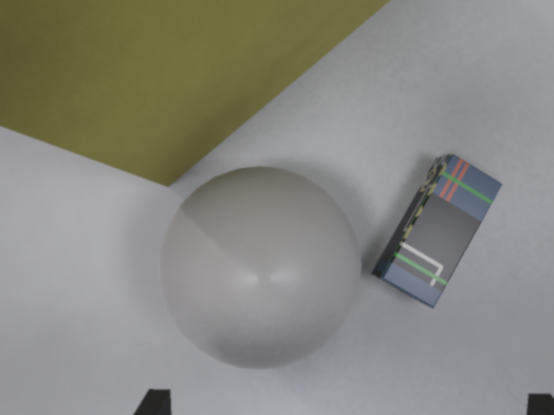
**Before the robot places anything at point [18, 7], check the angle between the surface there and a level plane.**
90°.

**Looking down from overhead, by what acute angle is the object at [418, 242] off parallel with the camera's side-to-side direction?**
60°.

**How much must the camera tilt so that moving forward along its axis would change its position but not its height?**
87°.

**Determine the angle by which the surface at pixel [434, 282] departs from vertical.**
90°.

